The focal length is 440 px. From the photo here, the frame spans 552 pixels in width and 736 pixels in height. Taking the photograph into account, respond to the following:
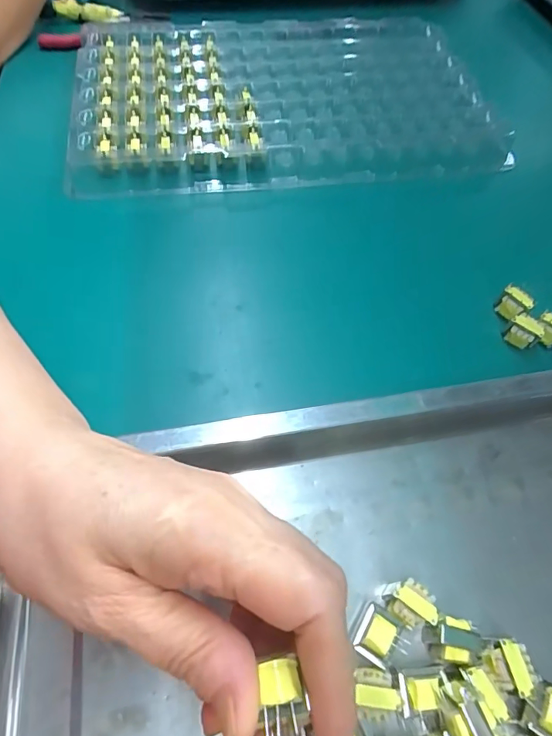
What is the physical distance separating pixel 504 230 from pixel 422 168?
0.09 m

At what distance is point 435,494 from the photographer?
0.22 meters

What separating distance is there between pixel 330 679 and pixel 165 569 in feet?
0.17

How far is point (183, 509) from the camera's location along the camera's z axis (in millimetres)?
123

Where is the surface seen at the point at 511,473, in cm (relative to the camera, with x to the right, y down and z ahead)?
(12.3, 5.5, 22.8)

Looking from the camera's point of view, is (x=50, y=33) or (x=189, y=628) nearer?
(x=189, y=628)

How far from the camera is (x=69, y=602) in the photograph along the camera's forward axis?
0.401ft

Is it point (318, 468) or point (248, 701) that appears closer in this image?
point (248, 701)

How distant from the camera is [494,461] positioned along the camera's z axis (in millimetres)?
231

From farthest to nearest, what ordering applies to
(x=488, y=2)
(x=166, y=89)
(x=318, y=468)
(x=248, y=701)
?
(x=488, y=2) → (x=166, y=89) → (x=318, y=468) → (x=248, y=701)

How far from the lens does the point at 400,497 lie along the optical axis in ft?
0.72

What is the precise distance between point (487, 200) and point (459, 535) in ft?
0.93

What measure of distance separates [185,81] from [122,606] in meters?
0.41

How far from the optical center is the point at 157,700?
176 mm

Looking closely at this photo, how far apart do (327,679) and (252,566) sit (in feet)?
0.12

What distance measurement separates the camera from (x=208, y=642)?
12.3cm

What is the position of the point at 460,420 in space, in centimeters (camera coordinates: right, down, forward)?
(9.7, 2.7, 22.9)

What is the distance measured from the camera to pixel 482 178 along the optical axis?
36.1cm

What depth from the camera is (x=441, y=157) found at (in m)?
0.36

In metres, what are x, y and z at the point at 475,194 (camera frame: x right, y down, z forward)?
(0.166, -0.145, 0.364)

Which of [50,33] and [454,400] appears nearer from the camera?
[454,400]

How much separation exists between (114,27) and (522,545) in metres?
0.54

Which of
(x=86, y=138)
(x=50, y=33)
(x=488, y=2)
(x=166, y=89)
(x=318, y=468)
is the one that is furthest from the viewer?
(x=488, y=2)
